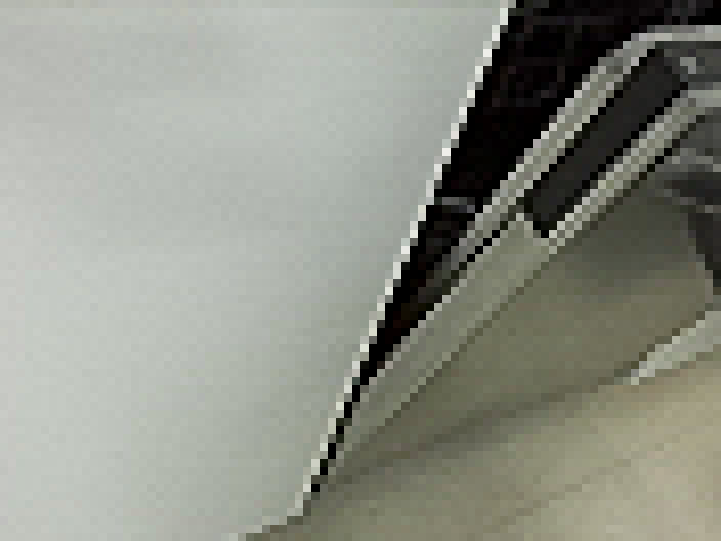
- Need depth of pixel <651, 102> from the camera.
- Pixel <651, 102> sits about 0.416 meters away.
- What distance separates pixel <659, 151> from the camera?
- It's about 0.427 meters away.
- What's the depth of pixel <536, 536> in this frame?
- About 1.118 meters.
